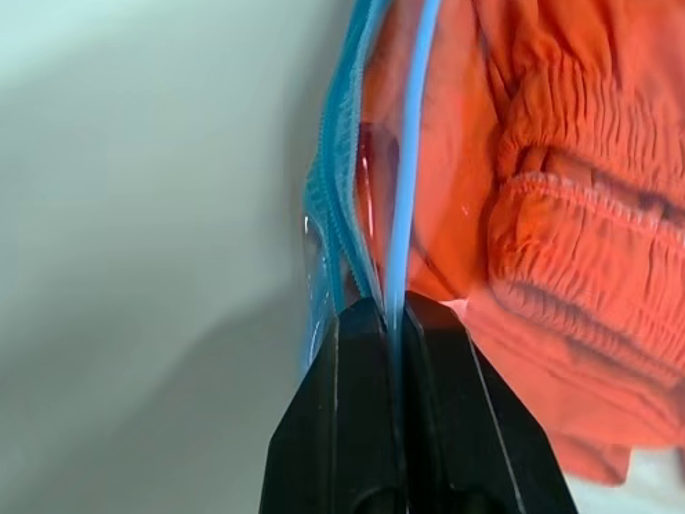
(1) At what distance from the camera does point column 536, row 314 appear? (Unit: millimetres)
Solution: ~109 mm
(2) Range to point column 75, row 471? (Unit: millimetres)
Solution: ~102 mm
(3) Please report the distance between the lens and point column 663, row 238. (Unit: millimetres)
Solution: ~113 mm
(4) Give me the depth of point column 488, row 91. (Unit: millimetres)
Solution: ~118 mm
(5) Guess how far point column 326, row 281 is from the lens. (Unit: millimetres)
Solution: ~108 mm
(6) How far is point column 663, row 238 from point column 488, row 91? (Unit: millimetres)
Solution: ~49 mm
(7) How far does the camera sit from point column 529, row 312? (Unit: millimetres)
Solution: ~109 mm
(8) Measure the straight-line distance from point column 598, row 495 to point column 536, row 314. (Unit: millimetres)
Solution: ~49 mm
